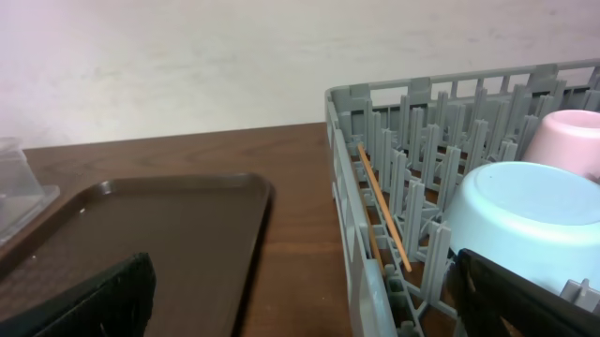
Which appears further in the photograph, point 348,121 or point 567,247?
point 348,121

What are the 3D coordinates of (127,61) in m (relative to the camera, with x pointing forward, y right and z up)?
(0.575, -0.323, 0.202)

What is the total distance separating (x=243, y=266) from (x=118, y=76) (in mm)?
491

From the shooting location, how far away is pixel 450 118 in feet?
1.500

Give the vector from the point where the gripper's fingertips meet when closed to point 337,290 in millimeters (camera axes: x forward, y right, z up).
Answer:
(188, 38, -80)

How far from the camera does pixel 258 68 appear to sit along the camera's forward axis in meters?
0.569

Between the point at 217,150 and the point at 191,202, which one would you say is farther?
the point at 217,150

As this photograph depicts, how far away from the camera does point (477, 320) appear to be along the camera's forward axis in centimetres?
7.9

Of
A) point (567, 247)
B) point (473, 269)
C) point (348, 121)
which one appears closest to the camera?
point (473, 269)

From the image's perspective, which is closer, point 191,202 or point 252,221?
point 252,221

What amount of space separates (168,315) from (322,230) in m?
0.177

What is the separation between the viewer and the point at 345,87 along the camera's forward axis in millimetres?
484

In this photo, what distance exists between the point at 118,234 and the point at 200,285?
15.7cm

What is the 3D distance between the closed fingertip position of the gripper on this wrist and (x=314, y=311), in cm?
19.6

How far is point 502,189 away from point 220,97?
1.667ft

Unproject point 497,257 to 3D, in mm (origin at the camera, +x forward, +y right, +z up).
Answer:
(208, 138, -63)

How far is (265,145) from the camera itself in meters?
0.559

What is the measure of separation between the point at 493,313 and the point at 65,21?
28.79 inches

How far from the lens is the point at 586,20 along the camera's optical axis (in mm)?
499

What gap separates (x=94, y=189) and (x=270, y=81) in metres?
0.348

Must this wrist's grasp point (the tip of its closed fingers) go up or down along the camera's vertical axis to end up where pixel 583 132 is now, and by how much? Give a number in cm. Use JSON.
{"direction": "up", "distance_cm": 6.5}

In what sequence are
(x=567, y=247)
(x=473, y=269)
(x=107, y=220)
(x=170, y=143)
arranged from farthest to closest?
(x=170, y=143), (x=107, y=220), (x=567, y=247), (x=473, y=269)

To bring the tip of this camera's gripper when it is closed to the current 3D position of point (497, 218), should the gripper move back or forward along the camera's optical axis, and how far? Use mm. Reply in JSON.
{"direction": "forward", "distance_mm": 112}

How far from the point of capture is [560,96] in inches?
16.09

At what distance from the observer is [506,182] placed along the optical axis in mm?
234

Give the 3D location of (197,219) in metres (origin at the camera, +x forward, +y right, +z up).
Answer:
(0.393, -0.129, -0.068)

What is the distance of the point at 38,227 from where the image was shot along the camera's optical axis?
395 mm
